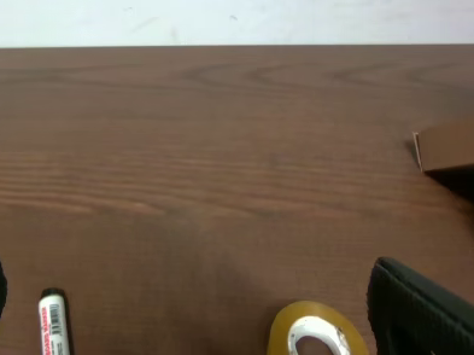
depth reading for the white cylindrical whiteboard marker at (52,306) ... 25.0 centimeters.
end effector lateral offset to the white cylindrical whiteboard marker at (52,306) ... 8.3 centimeters left.
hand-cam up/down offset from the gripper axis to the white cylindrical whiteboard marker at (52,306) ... 13.5 centimeters down.
